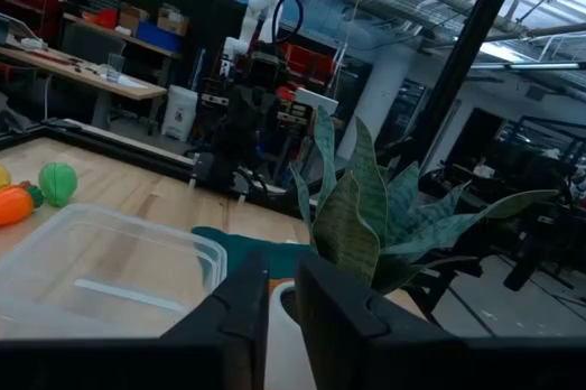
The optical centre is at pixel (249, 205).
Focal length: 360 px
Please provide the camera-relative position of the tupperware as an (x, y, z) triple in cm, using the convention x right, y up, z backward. -15.9, -7.5, -38.8
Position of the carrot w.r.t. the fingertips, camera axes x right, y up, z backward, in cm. -28.0, 1.7, -29.0
